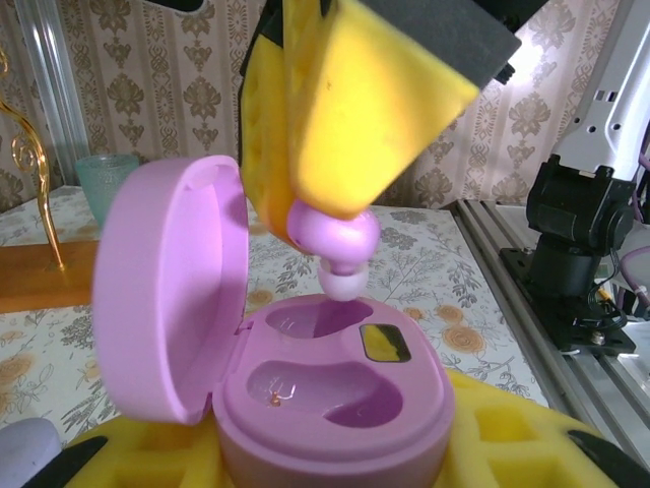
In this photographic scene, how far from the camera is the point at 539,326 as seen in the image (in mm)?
399

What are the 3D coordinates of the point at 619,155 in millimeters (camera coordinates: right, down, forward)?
(258, -79, 348)

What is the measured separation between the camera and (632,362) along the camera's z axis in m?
0.359

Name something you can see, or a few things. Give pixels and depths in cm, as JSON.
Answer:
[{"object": "open lilac case", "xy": [335, 402], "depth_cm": 6.6}, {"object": "lilac bud", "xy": [332, 237], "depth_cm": 8.2}]

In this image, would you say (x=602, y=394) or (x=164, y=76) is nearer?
(x=602, y=394)

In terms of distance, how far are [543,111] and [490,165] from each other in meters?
0.118

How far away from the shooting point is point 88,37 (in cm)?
66.7

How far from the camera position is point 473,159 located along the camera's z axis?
27.58 inches

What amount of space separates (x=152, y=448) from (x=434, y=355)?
5.0 cm

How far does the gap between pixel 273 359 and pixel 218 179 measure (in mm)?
39

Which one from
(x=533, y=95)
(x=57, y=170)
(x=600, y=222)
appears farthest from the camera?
(x=57, y=170)

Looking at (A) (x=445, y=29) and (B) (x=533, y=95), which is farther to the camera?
(B) (x=533, y=95)

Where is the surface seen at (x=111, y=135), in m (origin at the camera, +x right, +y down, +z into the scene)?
(-0.410, -0.205, 0.741)

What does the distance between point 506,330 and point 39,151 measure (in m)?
0.510

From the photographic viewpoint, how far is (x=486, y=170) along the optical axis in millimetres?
708

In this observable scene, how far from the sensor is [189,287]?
0.076 meters

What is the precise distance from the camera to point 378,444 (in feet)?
0.163

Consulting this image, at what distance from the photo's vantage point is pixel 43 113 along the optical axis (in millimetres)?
692
